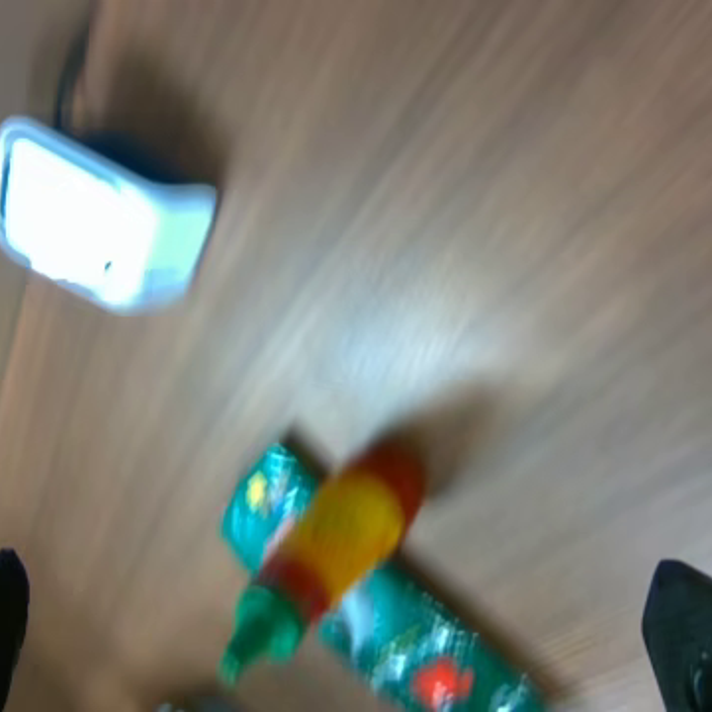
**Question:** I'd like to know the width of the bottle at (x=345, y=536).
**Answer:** Looks like 4.5 cm.

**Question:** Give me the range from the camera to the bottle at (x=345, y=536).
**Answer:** The depth is 36.4 cm.

